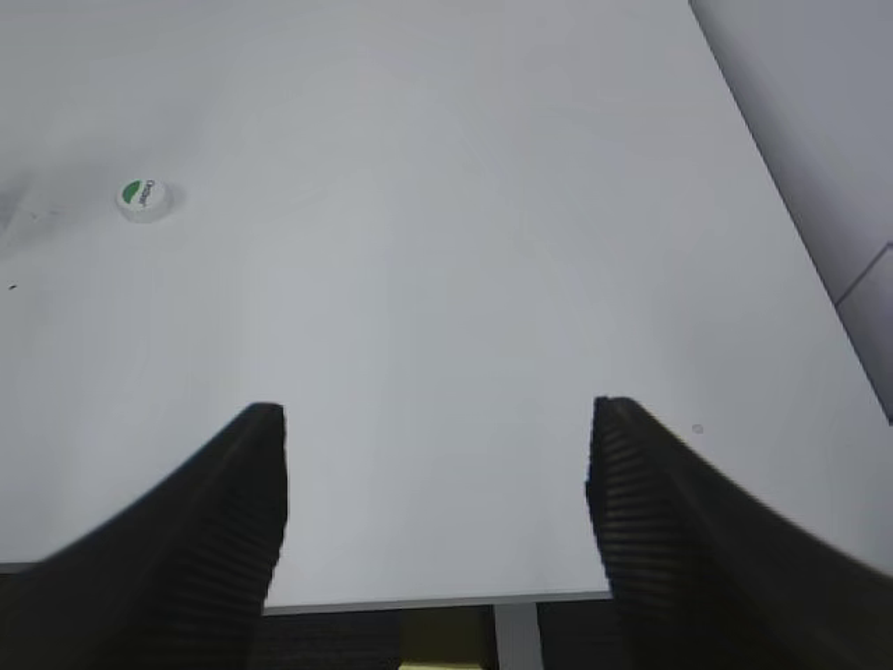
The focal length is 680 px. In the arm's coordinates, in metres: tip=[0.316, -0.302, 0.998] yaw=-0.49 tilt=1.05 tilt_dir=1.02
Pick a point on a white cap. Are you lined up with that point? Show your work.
White cap: pixel (144, 201)
Where the gripper would land, going straight down: (388, 662)
Error right in the picture ~ -0.165 m
Error up in the picture ~ 0.269 m
Picture right, in the arm's axes = (cos(yaw), sin(yaw)) = (cos(-0.49), sin(-0.49)) = (0.882, -0.471)
Picture up, in the arm's axes = (-sin(yaw), cos(yaw)) = (0.471, 0.882)
Move = error right * picture right + error up * picture up = -0.165 * (0.882, -0.471) + 0.269 * (0.471, 0.882) = (-0.019, 0.315) m
Target = tip + move = (0.316, -0.302) + (-0.019, 0.315) = (0.297, 0.013) m
Distance to move = sqrt((-0.019)**2 + 0.315**2) = 0.316 m
Lined up (within 0.02 m)? 0.316 >= 0.02, so no
